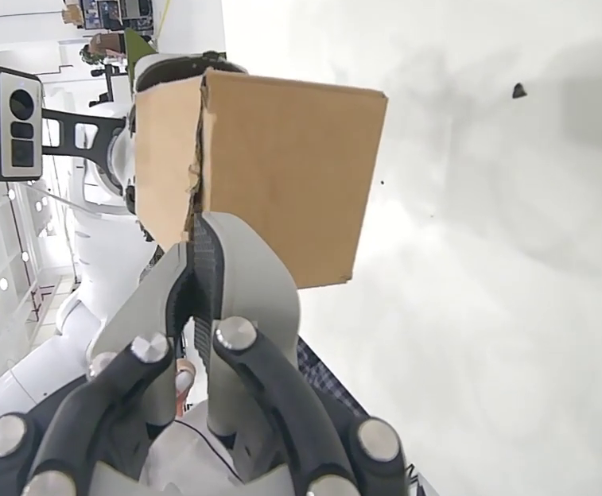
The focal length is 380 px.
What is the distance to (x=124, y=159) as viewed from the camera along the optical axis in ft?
0.829

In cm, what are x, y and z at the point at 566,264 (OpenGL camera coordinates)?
(12.8, -0.8, -20.7)

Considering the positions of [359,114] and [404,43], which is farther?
[404,43]

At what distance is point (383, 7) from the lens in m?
0.278

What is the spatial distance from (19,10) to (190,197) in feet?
16.965

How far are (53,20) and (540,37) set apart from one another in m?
5.083

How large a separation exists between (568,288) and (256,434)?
7.46 inches

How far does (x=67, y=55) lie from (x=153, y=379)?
6253 millimetres

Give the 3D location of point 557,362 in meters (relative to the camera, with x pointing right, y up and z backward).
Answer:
(0.133, -0.059, -0.221)

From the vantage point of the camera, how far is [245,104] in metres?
0.136

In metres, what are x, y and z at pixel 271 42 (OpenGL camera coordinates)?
(-0.034, 0.257, -0.461)

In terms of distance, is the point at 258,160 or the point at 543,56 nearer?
the point at 258,160

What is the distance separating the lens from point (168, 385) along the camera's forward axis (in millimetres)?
82

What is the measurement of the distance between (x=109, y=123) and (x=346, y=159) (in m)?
0.207

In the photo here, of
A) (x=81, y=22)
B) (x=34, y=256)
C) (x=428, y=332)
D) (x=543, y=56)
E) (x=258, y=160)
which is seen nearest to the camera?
(x=258, y=160)

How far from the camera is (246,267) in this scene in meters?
0.099

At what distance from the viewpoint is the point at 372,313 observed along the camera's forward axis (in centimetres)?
38.3

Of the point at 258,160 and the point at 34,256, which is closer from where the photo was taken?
the point at 258,160

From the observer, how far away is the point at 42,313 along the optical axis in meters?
5.605

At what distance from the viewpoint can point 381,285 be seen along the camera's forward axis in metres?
0.361

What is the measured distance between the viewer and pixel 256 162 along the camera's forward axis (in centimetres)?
14.6

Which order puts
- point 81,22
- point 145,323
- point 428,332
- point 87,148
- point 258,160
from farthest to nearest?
point 81,22 > point 428,332 > point 87,148 > point 258,160 > point 145,323

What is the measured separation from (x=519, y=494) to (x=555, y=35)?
0.860 ft
